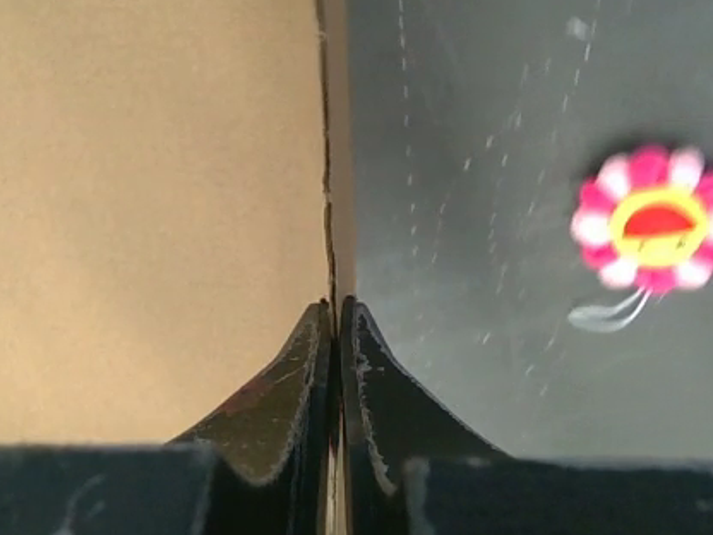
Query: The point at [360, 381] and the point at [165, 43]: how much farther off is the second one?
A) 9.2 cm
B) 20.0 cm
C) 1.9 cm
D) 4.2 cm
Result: A
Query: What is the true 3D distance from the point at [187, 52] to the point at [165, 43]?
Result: 0.7 cm
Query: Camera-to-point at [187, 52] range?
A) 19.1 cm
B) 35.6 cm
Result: A
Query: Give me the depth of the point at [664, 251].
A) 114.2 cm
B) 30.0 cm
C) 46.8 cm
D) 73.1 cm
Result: B
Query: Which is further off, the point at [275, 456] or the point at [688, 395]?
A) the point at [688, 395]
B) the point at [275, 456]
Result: A
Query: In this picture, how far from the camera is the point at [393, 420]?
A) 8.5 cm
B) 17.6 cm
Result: A
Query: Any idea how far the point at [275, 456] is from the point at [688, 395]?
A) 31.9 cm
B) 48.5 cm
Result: A
